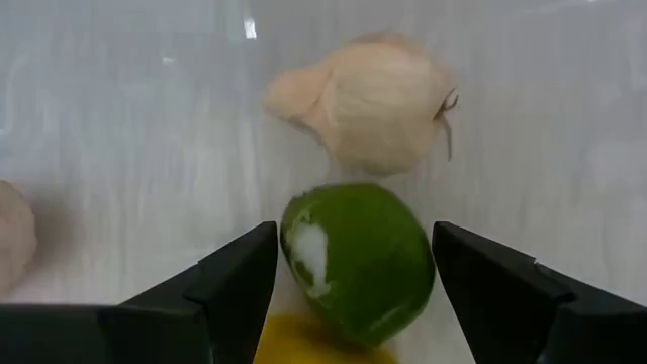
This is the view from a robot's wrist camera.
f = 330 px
Report the horizontal and vertical correction that brings the gripper in line with the garlic bulb at (18, 243). Adjust 11.5 centimeters to the left and 0.1 centimeters down.
